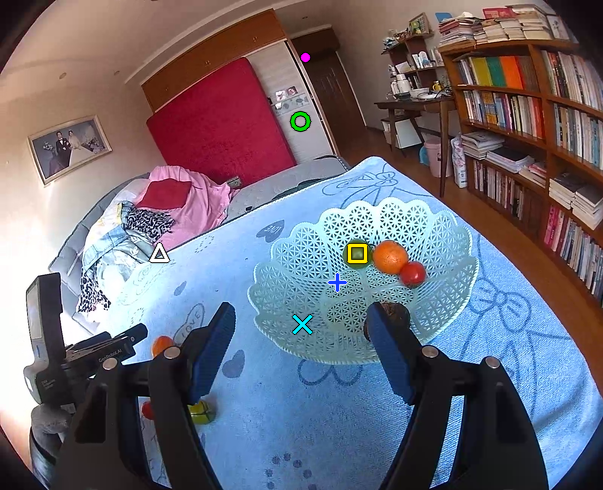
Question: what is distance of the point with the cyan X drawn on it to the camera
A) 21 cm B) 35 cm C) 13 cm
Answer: A

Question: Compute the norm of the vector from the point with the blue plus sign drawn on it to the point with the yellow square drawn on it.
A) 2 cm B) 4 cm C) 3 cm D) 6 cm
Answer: B

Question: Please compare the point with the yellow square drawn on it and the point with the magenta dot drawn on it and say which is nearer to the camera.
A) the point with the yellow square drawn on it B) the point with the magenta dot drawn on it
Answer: A

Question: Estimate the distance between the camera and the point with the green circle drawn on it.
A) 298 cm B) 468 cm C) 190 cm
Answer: A

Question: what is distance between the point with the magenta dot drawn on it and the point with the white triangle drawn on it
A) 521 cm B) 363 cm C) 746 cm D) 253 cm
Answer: A

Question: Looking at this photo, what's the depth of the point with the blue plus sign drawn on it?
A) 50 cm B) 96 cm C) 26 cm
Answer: C

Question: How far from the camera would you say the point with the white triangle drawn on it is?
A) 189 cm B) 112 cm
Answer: B

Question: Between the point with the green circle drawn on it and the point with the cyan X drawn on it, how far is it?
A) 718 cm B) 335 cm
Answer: B

